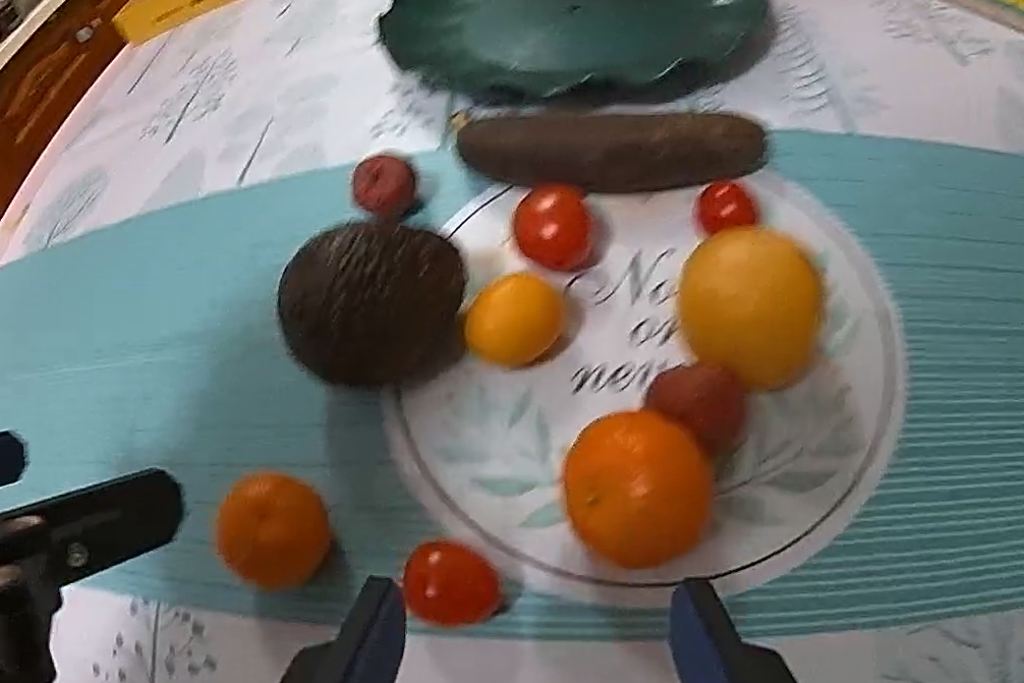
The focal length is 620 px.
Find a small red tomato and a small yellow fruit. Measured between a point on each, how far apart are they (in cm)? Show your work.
Small red tomato: at (452, 584), depth ≈ 17.8 cm
Small yellow fruit: at (751, 290), depth ≈ 17.7 cm
Difference in the image plane ≈ 12.5 cm
Depth difference = 17.8 - 17.7 = 0.1 cm
Total distance = √(difference in the image plane² + depth difference²) = √(12.5² + 0.1²) = 12.5 cm
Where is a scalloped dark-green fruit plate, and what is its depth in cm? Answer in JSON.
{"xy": [554, 10], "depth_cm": 32.8}
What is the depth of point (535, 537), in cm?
20.1
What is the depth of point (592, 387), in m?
0.221
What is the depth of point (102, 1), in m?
1.051
